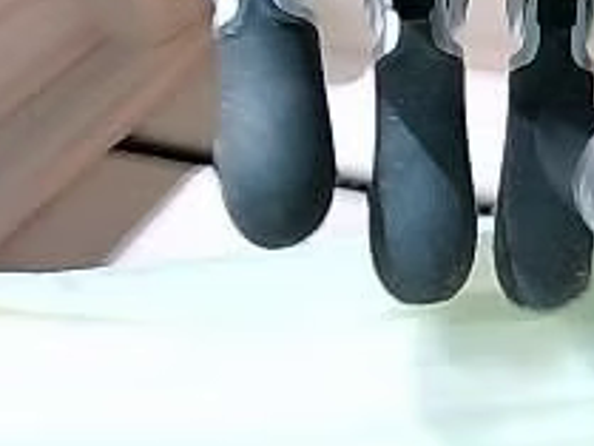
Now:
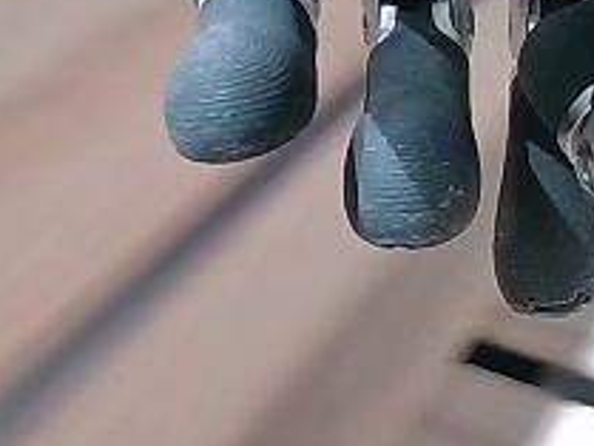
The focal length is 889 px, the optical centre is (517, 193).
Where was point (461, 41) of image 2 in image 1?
on the gripper
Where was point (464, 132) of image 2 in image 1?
on the gripper
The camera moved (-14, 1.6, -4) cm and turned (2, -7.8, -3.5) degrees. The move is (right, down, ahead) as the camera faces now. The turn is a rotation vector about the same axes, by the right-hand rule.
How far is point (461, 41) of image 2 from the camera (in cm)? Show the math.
In image 1: it moves with the camera, so can't triangulate
Depth by eye: about 13.9 cm
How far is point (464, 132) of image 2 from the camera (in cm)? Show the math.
In image 1: it moves with the camera, so can't triangulate
Depth by eye: about 12.6 cm
